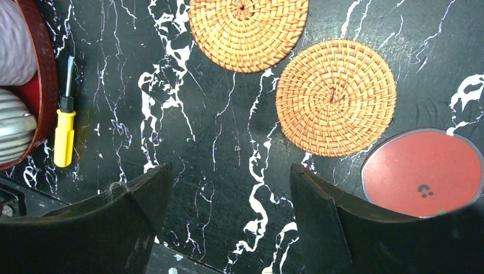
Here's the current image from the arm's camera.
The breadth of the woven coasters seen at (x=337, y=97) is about 0.097 m.
